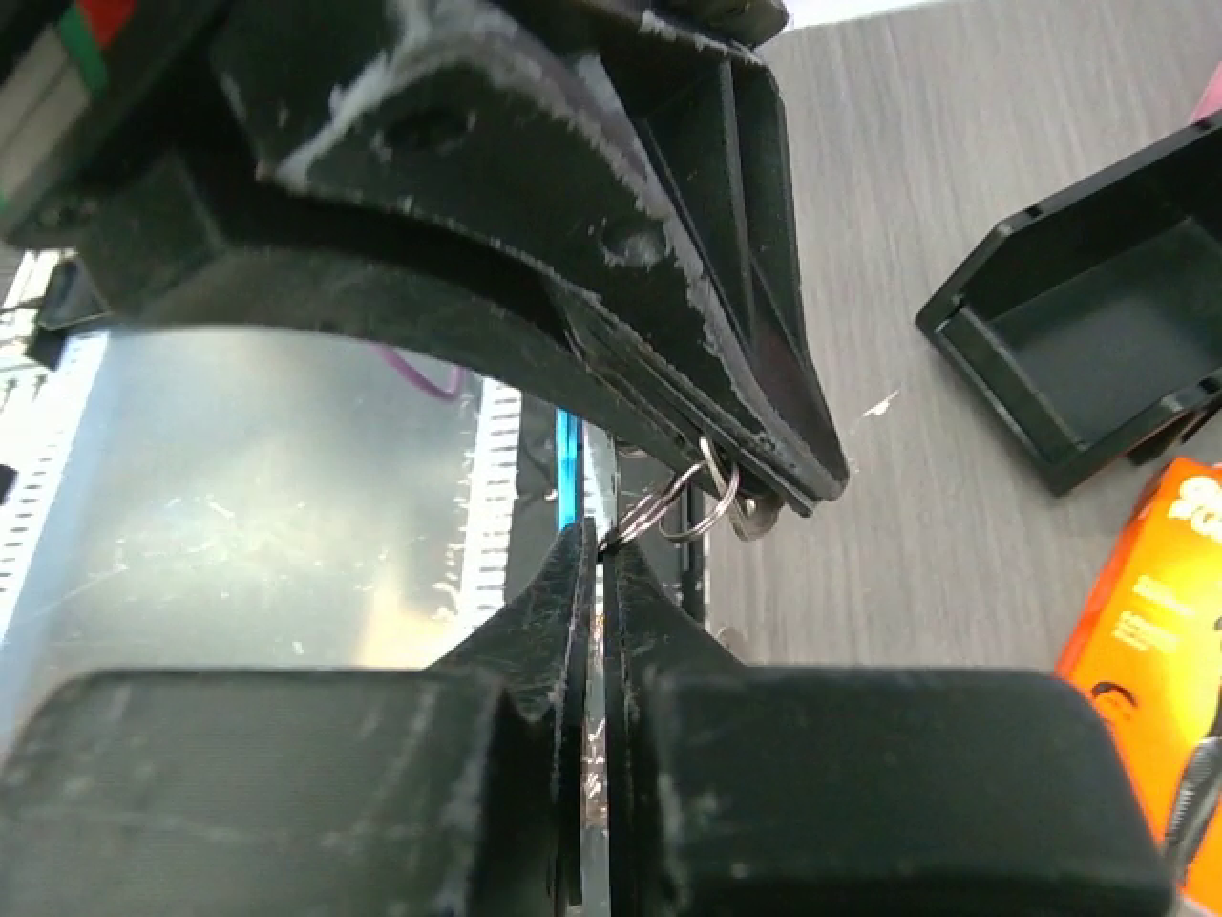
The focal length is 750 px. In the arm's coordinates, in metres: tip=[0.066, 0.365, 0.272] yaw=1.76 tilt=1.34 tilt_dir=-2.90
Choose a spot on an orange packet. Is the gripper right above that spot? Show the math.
Orange packet: pixel (1142, 654)
Spot straight below the gripper: (599, 547)
Gap right in the picture ~ 0.181 m
Gap up in the picture ~ 0.016 m, ignoring height (the point only appears below the landing spot because of the viewpoint)
Picture right, in the arm's axes = (cos(yaw), sin(yaw)) = (cos(1.76), sin(1.76)) = (-0.188, 0.982)
Picture up, in the arm's axes = (-sin(yaw), cos(yaw)) = (-0.982, -0.188)
Move = gap right * picture right + gap up * picture up = 0.181 * (-0.188, 0.982) + 0.016 * (-0.982, -0.188) = (-0.050, 0.175) m
Target = tip + move = (0.066, 0.365) + (-0.050, 0.175) = (0.016, 0.540) m
Distance to move = sqrt((-0.050)**2 + 0.175**2) = 0.182 m
Lined up (within 0.02 m)? 0.182 >= 0.02, so no
